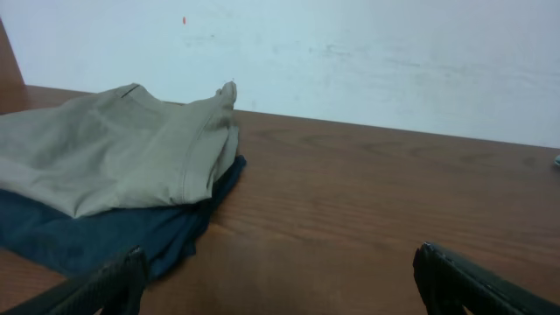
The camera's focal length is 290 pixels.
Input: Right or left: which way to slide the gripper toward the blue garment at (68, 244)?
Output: left
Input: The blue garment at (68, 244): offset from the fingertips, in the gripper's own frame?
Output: left by 18.0cm, then down by 9.7cm, then forward by 10.9cm
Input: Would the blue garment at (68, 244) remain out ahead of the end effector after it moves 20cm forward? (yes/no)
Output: no
